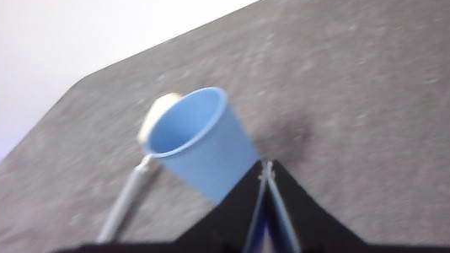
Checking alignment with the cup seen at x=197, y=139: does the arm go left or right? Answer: left
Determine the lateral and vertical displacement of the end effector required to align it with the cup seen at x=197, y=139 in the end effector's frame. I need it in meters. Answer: 0.053 left, then 0.064 down
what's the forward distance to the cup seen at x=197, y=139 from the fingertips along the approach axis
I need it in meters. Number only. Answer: 0.145
